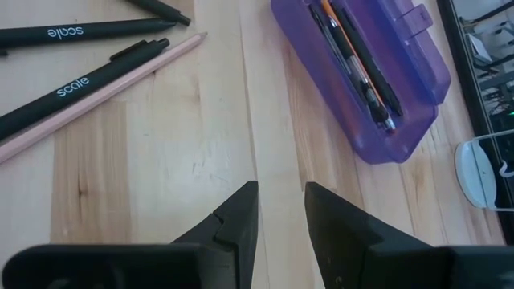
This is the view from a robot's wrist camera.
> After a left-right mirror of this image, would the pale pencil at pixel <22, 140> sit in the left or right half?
right
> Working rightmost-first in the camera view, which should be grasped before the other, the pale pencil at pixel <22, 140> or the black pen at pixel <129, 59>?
the black pen
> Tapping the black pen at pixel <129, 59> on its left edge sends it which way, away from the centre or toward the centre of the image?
toward the centre
